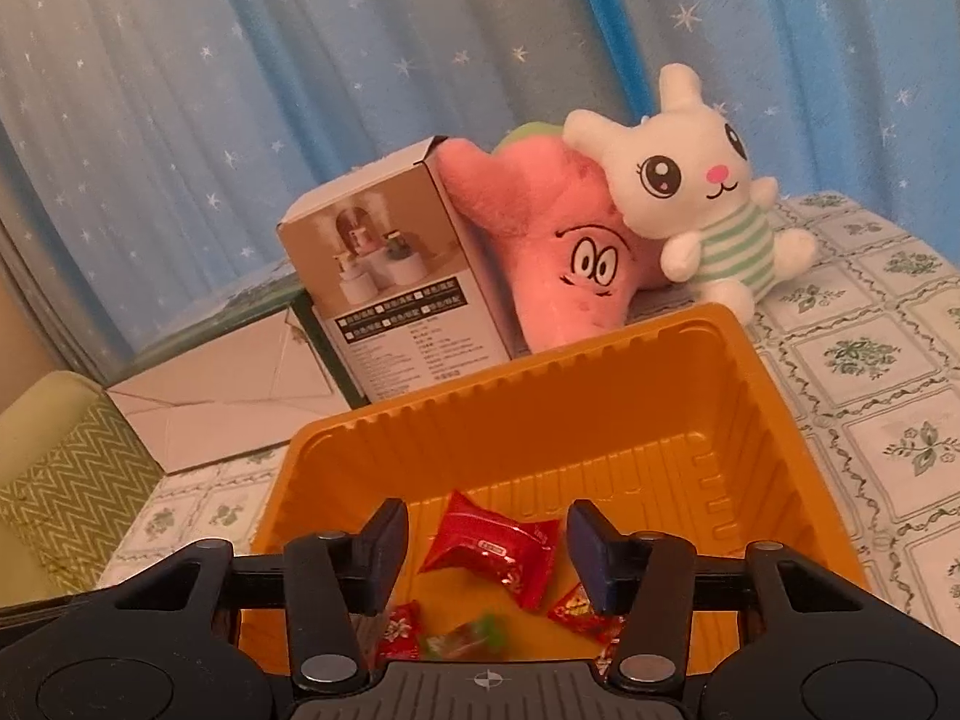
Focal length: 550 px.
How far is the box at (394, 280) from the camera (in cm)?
44.7
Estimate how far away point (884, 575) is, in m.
0.18
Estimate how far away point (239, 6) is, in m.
0.58
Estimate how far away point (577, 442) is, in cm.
30.8
